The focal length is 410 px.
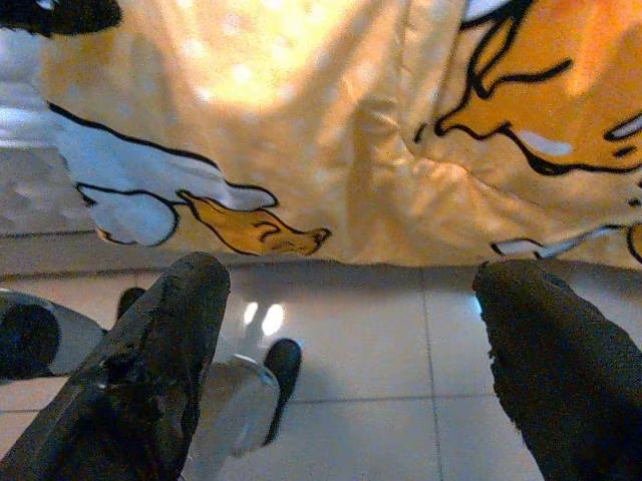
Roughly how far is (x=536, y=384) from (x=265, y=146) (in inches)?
9.43

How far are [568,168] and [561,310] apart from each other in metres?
0.289

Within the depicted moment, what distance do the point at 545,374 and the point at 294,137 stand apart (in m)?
0.231

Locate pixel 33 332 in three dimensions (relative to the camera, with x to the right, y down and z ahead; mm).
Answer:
(-306, 104, 434)

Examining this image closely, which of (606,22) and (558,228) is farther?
(558,228)

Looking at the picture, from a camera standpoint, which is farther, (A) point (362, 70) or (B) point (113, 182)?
(B) point (113, 182)

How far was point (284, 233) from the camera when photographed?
0.407 metres

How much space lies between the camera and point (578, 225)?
0.390m

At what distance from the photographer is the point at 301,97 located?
253mm

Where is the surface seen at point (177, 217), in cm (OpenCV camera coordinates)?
(-13.9, -1.7, 39.7)

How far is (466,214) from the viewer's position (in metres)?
0.378

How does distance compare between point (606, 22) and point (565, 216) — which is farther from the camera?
point (565, 216)

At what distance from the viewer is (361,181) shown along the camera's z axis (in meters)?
0.341

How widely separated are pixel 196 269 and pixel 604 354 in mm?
77

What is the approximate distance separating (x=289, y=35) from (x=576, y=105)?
0.629ft

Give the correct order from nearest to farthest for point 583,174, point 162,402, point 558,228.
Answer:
point 162,402, point 583,174, point 558,228

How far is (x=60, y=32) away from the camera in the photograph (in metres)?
0.231

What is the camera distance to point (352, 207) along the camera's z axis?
14.78 inches

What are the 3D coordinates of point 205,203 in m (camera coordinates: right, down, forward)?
(-0.104, -0.029, 0.371)

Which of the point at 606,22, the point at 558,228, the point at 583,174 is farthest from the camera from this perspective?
the point at 558,228

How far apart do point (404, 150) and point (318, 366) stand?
1.633 feet

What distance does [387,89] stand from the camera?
25.4 centimetres

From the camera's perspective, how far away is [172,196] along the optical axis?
36.5 centimetres
